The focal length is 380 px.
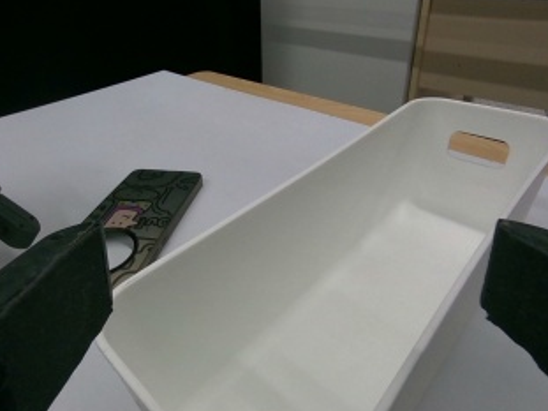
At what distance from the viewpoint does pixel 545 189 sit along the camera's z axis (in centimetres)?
35.0

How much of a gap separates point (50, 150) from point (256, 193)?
28.9cm

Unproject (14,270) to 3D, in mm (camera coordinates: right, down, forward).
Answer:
(-45, 11, 65)

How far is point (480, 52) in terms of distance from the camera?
4.337ft

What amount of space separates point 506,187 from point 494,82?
4.164 ft

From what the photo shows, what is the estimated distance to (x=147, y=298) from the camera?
15.2 centimetres

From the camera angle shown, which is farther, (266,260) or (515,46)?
(515,46)

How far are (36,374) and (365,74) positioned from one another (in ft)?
5.554

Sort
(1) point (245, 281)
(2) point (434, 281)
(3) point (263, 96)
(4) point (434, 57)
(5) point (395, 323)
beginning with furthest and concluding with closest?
(4) point (434, 57) > (3) point (263, 96) > (2) point (434, 281) > (5) point (395, 323) > (1) point (245, 281)

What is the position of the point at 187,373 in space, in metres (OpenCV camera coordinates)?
(-0.043, 0.083, 0.188)

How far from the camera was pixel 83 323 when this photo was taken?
7.8 centimetres

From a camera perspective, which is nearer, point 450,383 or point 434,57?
point 450,383

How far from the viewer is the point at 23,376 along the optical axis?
0.059 m

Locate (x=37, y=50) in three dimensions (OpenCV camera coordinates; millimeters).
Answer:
(-666, -437, 1051)

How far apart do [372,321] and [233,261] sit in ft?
0.346

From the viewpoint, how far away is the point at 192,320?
178 millimetres

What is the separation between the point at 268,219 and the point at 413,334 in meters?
0.116

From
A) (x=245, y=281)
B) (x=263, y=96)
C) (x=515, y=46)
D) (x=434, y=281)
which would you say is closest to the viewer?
(x=245, y=281)

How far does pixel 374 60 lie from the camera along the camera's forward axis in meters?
1.553

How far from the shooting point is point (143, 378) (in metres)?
0.164

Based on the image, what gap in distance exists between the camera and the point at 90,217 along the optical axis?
326 millimetres

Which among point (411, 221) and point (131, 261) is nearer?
point (131, 261)

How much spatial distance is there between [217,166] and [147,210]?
0.357ft
